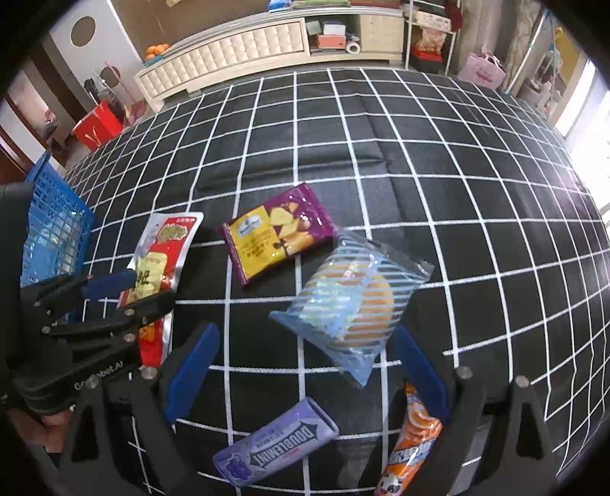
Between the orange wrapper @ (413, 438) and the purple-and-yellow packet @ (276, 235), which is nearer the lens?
the orange wrapper
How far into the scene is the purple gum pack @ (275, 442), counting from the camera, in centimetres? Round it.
~10cm
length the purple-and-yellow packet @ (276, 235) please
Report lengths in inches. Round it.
~3in
